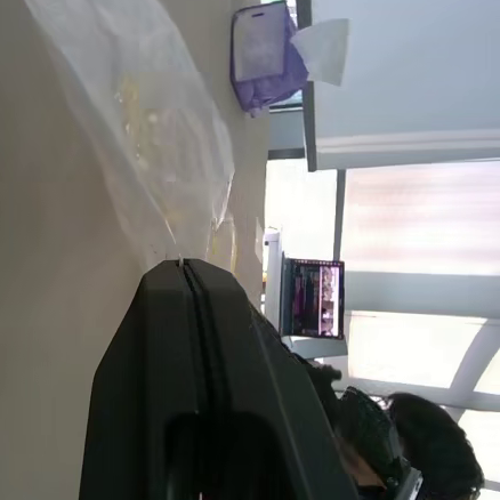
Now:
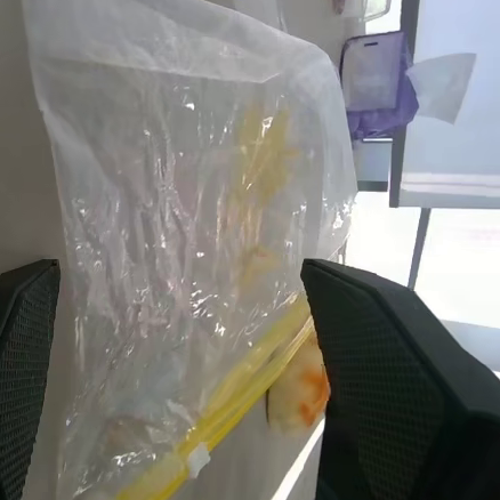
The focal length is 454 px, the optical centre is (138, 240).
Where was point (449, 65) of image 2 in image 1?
[327, 31]
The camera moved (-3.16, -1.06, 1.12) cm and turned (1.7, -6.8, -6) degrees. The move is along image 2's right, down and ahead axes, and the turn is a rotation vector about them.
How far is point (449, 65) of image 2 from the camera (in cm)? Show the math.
In image 1: (327, 31)
Lens distortion: too large to triangulate
Depth by eye ≈ 46.2 cm
